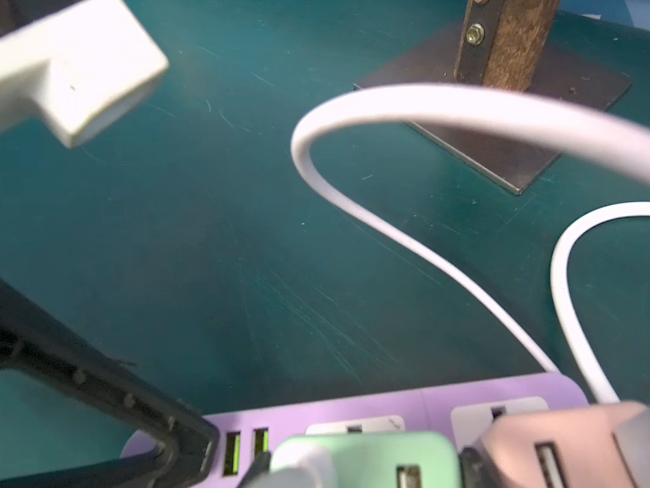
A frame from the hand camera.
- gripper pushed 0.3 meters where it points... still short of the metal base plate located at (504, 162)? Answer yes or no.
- no
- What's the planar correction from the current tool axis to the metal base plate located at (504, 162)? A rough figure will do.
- right 8 centimeters, then up 3 centimeters
